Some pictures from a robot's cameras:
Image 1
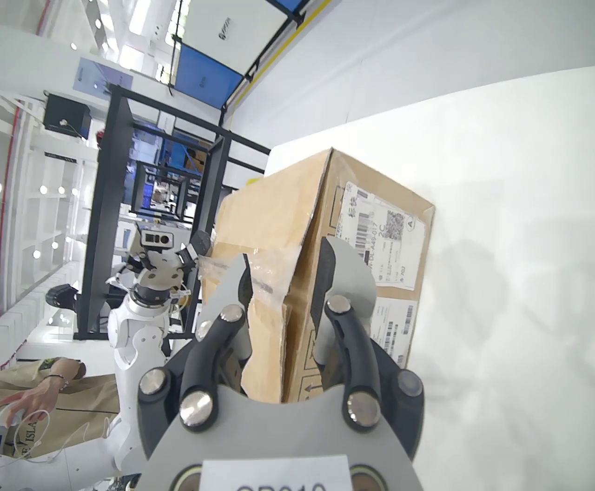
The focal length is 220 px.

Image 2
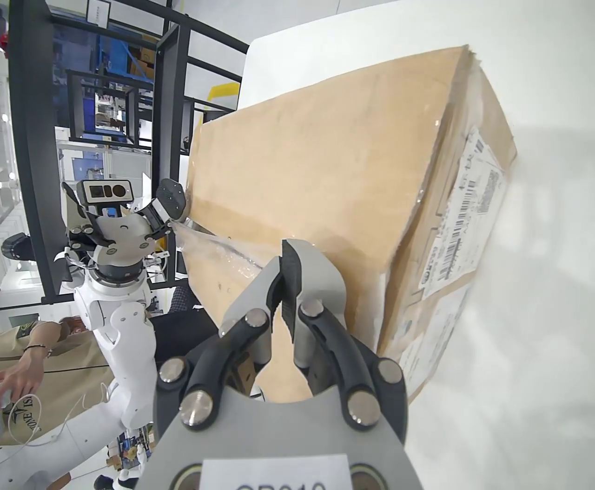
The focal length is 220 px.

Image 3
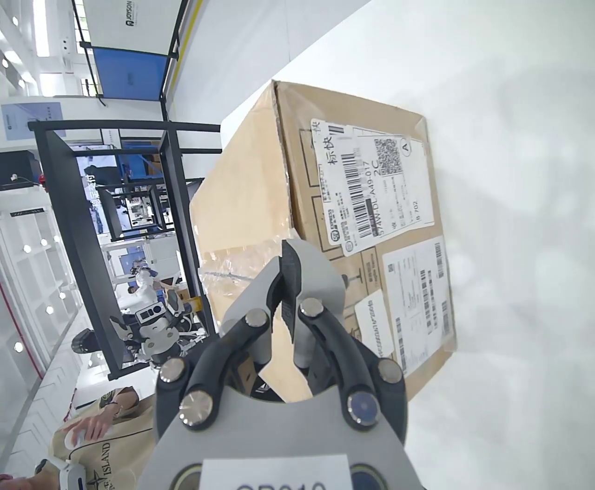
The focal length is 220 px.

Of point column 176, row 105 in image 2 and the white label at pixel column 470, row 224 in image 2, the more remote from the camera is point column 176, row 105 in image 2.
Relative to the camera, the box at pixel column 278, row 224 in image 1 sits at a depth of 22 cm.
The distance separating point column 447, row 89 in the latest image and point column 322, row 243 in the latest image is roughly 18 cm.
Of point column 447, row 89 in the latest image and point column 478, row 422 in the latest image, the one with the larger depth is point column 478, row 422 in the latest image.
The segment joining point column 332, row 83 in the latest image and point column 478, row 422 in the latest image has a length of 43 cm.
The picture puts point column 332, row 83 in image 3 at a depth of 28 cm.
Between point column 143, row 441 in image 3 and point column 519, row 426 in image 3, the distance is 105 cm.
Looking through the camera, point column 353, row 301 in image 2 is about 11 cm away.
